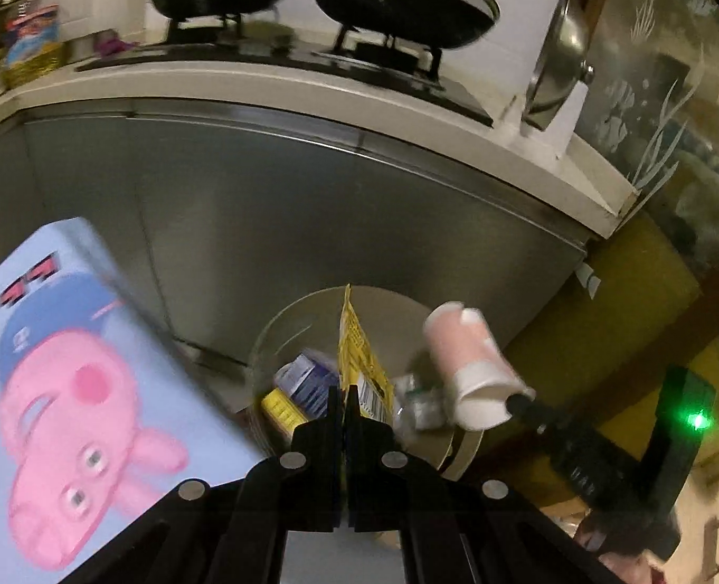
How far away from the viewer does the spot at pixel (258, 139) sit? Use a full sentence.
Measured from the camera, the spot at pixel (258, 139) is 0.387 metres away.
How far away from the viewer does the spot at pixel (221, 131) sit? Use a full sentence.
Measured from the camera, the spot at pixel (221, 131) is 0.382 metres away.
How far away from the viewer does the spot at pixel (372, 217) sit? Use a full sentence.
Measured from the camera, the spot at pixel (372, 217) is 0.446 metres away.
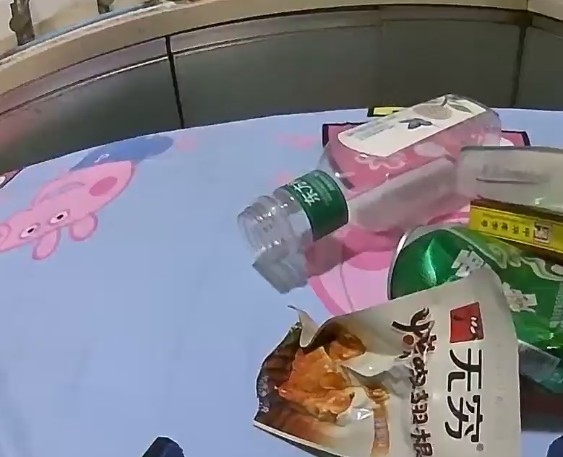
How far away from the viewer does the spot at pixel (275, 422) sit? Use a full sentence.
Measured from the camera, the spot at pixel (275, 422) is 0.193 metres away.
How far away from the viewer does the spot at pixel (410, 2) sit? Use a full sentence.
Measured from the camera, the spot at pixel (410, 2) is 0.759 metres away.
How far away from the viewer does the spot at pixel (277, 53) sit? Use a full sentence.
Measured from the camera, the spot at pixel (277, 53) is 0.745 metres away.
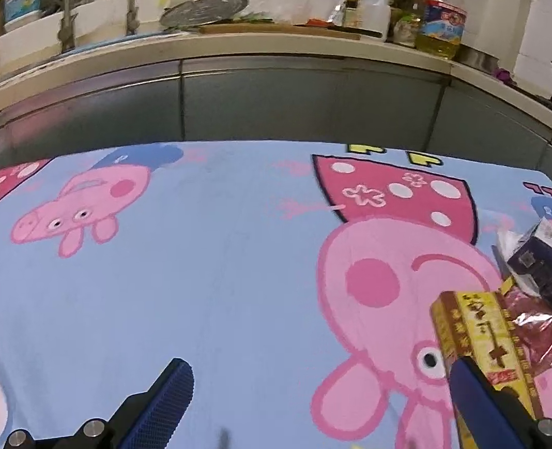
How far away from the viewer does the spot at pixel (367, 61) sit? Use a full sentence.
Measured from the camera, the spot at pixel (367, 61) is 0.715 metres away.
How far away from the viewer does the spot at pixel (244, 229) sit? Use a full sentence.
Measured from the camera, the spot at pixel (244, 229) is 0.280 metres away.
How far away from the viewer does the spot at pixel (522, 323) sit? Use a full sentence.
Measured from the camera, the spot at pixel (522, 323) is 0.189 metres away.
